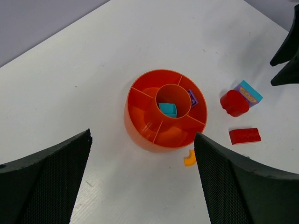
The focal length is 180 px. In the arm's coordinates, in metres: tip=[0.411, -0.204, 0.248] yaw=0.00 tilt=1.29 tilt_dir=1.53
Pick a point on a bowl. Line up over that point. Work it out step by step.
Bowl: pixel (132, 126)
Going straight down, the gripper lands at: (130, 167)
Gap right in the picture ≈ -0.003 m
Gap up in the picture ≈ 0.053 m
Picture right, in the arm's axes = (cos(yaw), sin(yaw)) = (cos(0.00), sin(0.00)) = (1.000, 0.000)
Picture up, in the arm's axes = (-sin(yaw), cos(yaw)) = (0.000, 1.000)
Move = gap right × picture right + gap up × picture up = -0.003 × (1.000, 0.000) + 0.053 × (0.000, 1.000) = (-0.003, 0.053) m
Goal = tip + move = (0.411, -0.204) + (-0.003, 0.053) = (0.408, -0.151) m
Length of the move = √((-0.003)² + 0.053²) = 0.053 m
Lined up already (within 0.02 m)? 0.053 ≥ 0.02, so no
